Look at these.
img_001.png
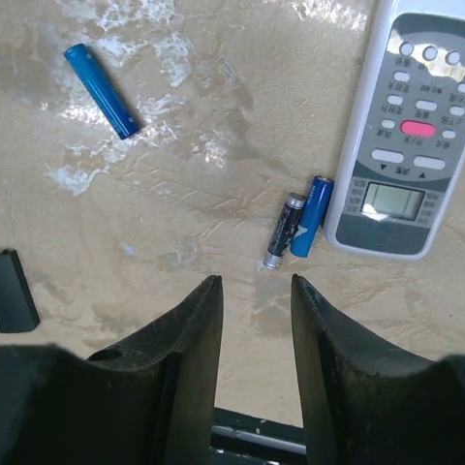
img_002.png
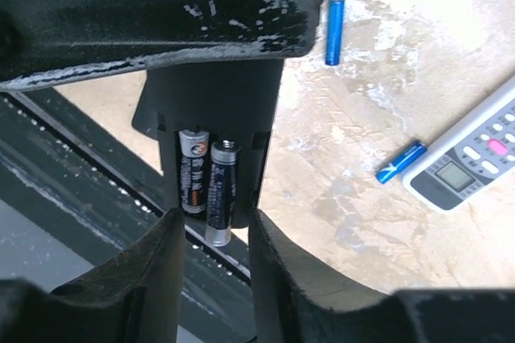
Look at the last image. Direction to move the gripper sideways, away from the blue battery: left.
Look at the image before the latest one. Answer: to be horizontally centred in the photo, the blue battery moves right.
